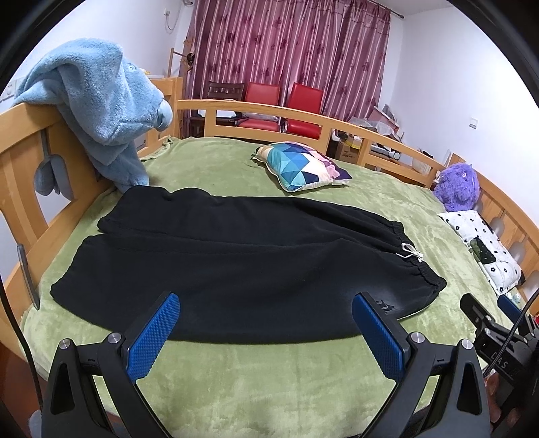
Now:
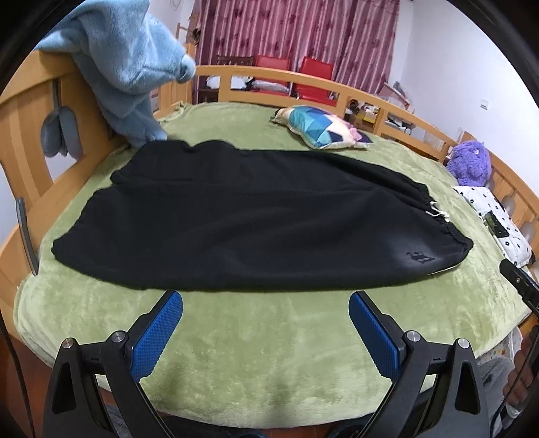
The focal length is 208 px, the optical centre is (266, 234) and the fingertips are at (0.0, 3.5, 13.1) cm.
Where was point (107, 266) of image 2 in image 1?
[96, 310]
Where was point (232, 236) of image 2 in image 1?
[194, 293]
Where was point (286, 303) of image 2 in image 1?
[232, 354]
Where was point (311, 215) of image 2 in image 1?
[265, 273]
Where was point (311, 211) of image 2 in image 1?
[265, 268]
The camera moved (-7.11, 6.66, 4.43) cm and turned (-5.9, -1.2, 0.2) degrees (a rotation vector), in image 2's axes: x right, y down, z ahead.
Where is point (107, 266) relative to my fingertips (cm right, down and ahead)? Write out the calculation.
Same point in image 1: (96, 310)
Lens distortion: too large to triangulate
Depth: about 23.4 cm
Right of the camera: about -23.2 cm
Down from the camera: about 4.6 cm
Offset = (right, down, depth) - fingertips = (-23.2, 4.6, 23.4) - (0.0, 3.5, 13.1) = (-23.2, 1.1, 10.3) cm
Would closing now pinch that exact spot? no
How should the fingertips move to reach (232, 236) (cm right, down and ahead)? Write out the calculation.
Same point in image 1: (194, 293)
Lens distortion: too large to triangulate
Depth: about 31.5 cm
Right of the camera = (x - centre x) * depth / focal length = (232 - 266) * 31.5 / 208 = -5.1 cm
Down from the camera = (y - centre y) * depth / focal length = (236 - 234) * 31.5 / 208 = 0.3 cm
Offset = (right, down, depth) - fingertips = (-5.1, 0.3, 31.5) - (0.0, 3.5, 13.1) = (-5.1, -3.2, 18.4) cm
Would closing now pinch that exact spot? no
